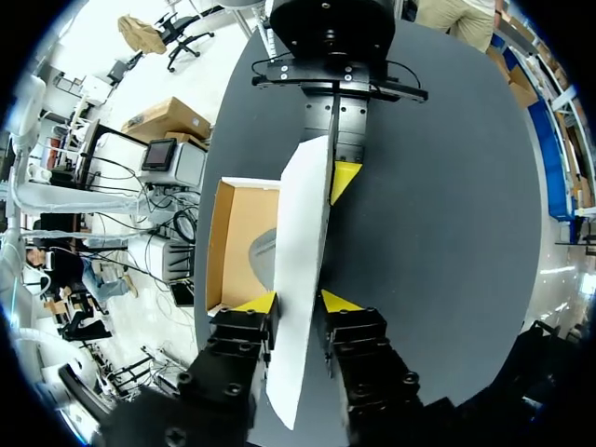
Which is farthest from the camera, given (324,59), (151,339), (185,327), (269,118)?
(151,339)

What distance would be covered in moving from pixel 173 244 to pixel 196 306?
82.6cm

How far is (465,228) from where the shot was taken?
0.704ft

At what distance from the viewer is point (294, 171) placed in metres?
0.12

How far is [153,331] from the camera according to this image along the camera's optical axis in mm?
1285

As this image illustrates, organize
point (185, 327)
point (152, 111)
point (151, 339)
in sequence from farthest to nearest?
point (151, 339) → point (185, 327) → point (152, 111)

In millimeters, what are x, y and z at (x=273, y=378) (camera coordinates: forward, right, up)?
(112, -20, -115)

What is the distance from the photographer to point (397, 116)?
0.786 feet

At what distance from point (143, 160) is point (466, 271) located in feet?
4.75

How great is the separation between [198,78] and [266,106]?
176.3cm

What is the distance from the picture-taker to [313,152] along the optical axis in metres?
0.12

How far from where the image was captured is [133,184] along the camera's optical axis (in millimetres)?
1245

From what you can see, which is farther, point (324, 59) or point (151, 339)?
point (151, 339)

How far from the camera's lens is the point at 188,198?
1025 mm

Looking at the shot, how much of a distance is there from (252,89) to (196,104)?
1.43 m

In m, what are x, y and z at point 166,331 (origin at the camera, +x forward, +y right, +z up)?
(1.234, -1.181, -0.951)

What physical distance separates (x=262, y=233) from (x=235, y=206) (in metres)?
0.06

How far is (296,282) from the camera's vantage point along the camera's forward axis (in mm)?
124

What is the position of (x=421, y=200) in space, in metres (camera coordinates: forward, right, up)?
(0.231, 0.166, 0.032)

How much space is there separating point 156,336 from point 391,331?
2.05 m

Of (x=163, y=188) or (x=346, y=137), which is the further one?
(x=163, y=188)

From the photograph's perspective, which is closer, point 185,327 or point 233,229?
point 233,229

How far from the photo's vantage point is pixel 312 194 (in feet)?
0.39
